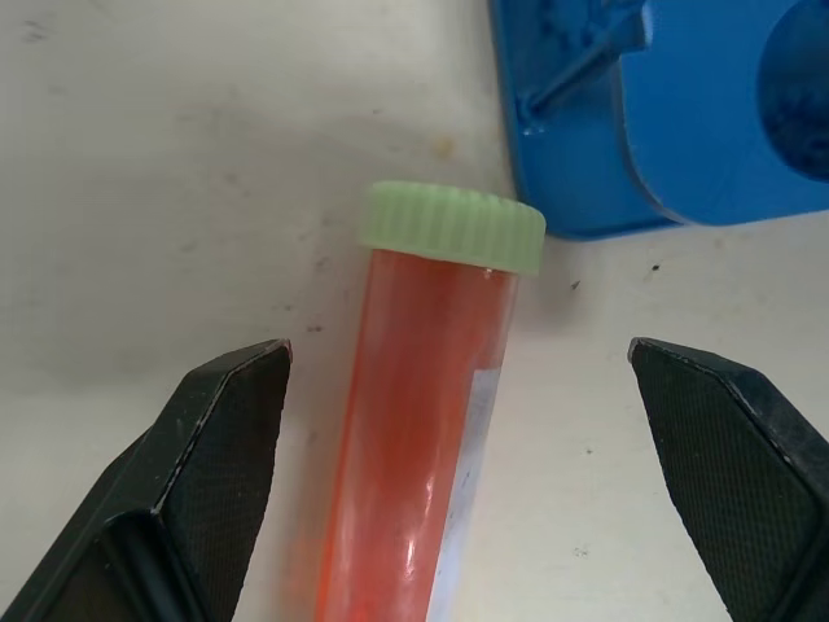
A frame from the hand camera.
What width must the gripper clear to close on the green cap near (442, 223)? 1.3 centimetres
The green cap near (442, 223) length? 3.4 centimetres
